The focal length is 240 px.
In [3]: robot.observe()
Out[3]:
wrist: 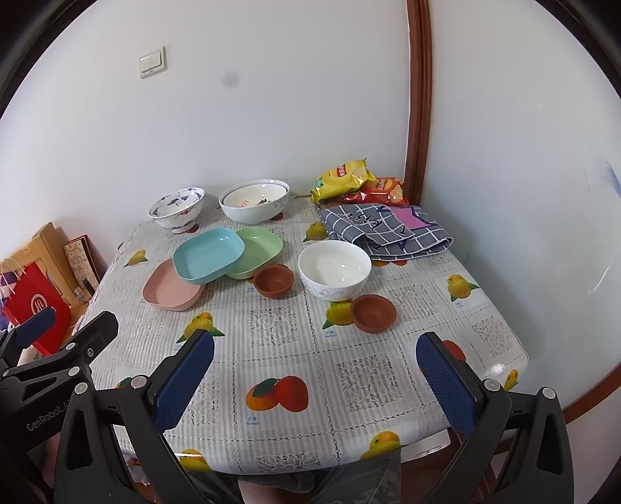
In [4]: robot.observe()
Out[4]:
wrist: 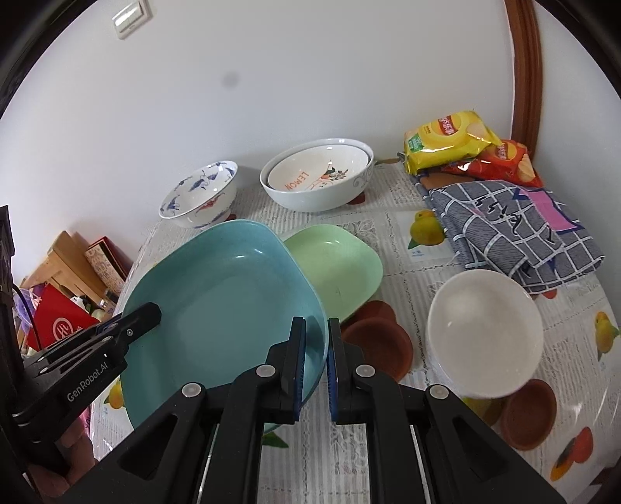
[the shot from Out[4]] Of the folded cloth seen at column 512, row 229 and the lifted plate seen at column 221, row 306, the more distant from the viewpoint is the folded cloth.
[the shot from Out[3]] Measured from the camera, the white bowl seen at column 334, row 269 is 17 inches away.
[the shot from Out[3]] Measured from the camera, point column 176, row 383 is 3 inches away.
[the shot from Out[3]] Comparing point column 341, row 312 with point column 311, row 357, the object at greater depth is point column 341, row 312.
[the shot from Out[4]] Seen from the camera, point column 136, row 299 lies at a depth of 6 inches.
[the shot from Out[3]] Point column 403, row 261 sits 19 inches from the camera.
